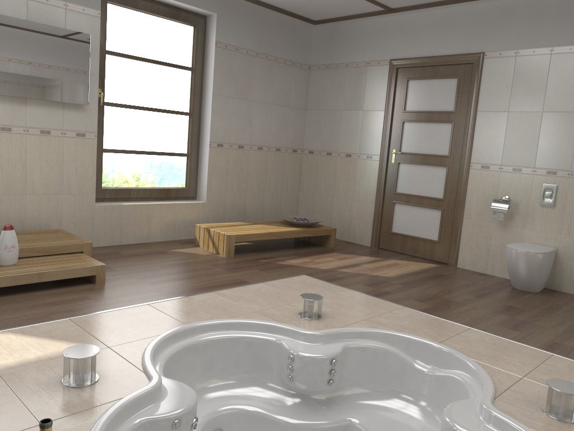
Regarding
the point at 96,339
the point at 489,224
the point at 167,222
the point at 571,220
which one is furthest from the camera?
the point at 167,222

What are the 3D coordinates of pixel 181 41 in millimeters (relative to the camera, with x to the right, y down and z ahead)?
(-1111, -1830, 5227)

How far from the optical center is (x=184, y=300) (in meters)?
3.34

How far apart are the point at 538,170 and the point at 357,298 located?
2.18 metres

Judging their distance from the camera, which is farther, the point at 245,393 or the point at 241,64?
the point at 241,64

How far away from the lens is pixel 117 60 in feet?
15.7

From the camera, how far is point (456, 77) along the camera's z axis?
5033mm

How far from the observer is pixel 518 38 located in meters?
4.59

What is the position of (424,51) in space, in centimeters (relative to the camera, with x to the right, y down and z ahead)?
(145, -173, 525)

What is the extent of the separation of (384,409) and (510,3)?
3.87 metres

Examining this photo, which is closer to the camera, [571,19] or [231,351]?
[231,351]

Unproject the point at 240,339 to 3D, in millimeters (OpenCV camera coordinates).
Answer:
(-278, 736, 2948)

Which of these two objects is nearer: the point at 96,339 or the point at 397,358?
the point at 96,339

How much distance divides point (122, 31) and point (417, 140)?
3.20m

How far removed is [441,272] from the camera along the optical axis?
480 cm

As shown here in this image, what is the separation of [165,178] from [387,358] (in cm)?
329

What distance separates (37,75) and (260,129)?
257 centimetres

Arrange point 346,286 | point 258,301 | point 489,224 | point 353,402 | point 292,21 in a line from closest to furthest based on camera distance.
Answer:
point 353,402, point 258,301, point 346,286, point 489,224, point 292,21

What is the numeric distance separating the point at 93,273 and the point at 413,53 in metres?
3.92

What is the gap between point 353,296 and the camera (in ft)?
12.3

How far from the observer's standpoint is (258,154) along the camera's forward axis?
19.6 feet

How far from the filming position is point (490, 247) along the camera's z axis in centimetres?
485

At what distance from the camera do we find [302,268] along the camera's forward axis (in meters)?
4.51
